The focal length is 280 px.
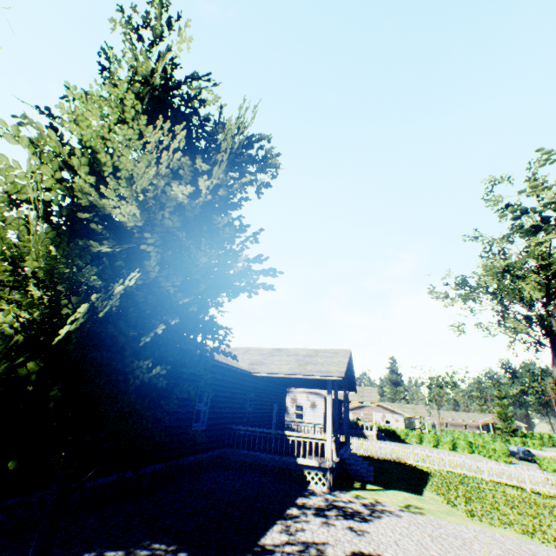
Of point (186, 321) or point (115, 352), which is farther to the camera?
point (186, 321)

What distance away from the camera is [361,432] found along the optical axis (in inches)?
1409

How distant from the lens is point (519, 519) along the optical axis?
476 inches

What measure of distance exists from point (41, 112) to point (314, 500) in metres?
12.5

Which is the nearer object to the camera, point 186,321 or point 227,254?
point 227,254

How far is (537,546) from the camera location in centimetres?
908

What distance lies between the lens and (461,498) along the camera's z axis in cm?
1340

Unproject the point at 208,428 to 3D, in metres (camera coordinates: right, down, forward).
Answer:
(-2.97, 6.48, 11.95)

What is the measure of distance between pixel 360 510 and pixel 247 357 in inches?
360

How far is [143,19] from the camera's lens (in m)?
4.13

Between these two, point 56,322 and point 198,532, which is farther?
point 198,532

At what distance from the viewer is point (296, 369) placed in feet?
44.4

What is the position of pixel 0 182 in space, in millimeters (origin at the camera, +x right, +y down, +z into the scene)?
(-2141, -734, 2145)

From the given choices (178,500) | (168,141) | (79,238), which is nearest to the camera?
(168,141)

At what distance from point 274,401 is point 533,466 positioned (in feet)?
117

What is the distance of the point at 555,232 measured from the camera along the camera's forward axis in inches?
130

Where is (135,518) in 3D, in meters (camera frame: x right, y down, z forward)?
(-3.37, 5.70, 6.60)

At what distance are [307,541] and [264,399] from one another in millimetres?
11661

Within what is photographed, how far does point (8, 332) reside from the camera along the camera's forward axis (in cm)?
226

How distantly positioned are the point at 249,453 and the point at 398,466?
13.2 metres

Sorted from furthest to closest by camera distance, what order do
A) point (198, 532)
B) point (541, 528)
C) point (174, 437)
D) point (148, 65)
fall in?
point (541, 528)
point (174, 437)
point (198, 532)
point (148, 65)

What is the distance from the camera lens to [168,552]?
5.41 meters

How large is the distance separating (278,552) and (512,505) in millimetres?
15570
